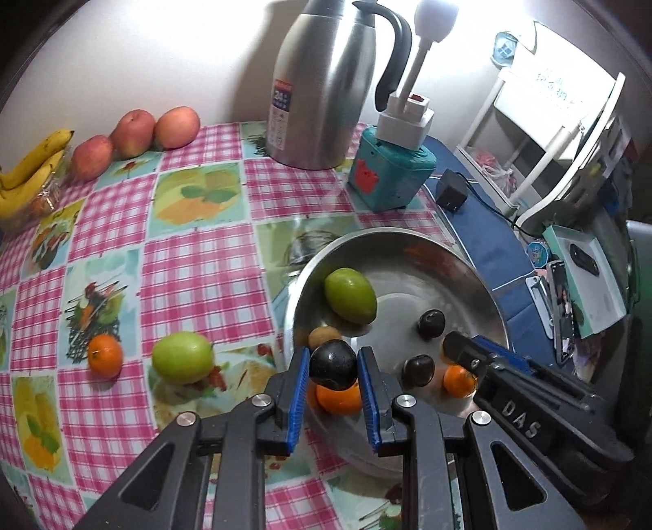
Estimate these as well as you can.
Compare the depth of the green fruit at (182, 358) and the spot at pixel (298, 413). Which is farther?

green fruit at (182, 358)

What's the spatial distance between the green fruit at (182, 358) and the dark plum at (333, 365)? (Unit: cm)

10.6

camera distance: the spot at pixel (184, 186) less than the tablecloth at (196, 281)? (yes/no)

No

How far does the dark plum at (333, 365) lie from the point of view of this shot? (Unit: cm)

11.9

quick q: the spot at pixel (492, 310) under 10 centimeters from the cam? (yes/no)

No

